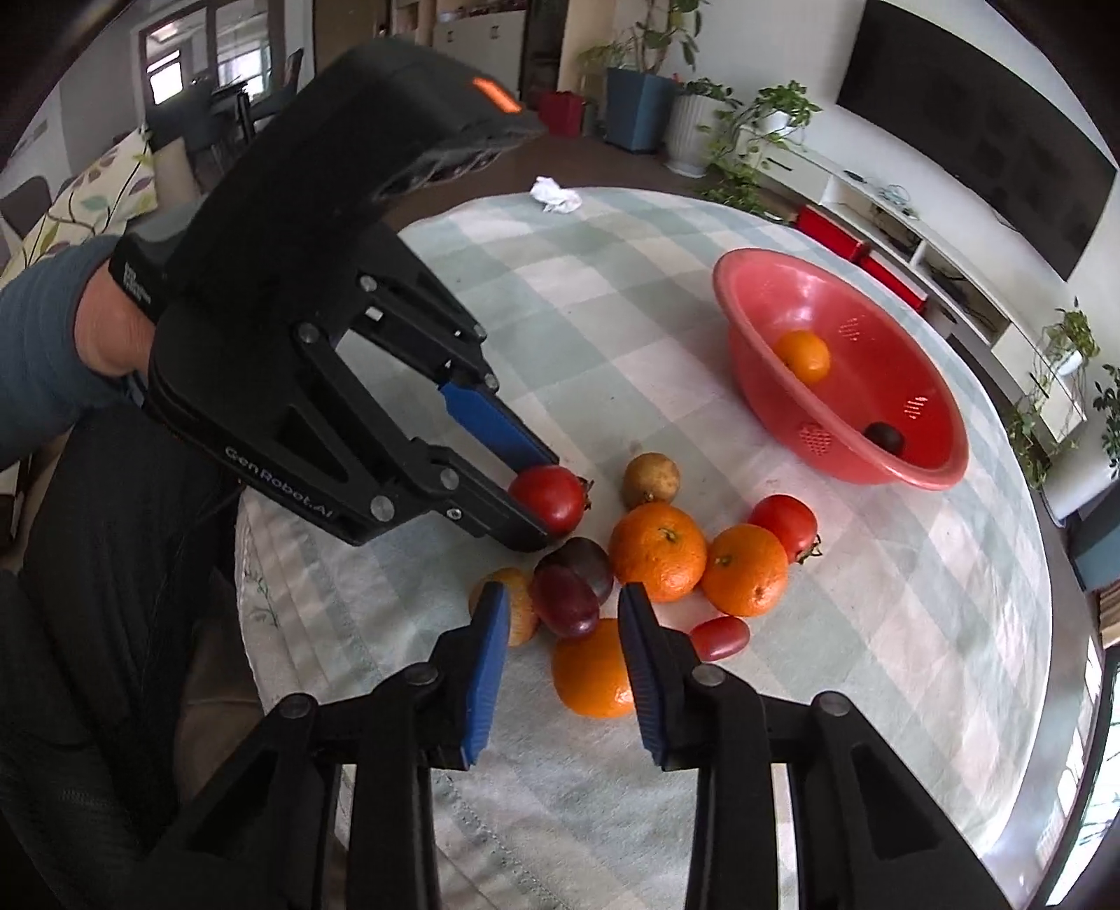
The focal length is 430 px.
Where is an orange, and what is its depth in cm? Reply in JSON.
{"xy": [659, 548], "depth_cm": 15.3}
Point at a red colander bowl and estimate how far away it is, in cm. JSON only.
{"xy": [880, 377], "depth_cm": 24.7}
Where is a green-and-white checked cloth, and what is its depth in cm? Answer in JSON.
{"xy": [624, 346], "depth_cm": 24.9}
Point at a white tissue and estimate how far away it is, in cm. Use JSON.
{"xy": [561, 200], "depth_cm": 32.8}
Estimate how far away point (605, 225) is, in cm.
32.9
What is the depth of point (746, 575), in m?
0.149
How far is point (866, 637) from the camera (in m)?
0.167
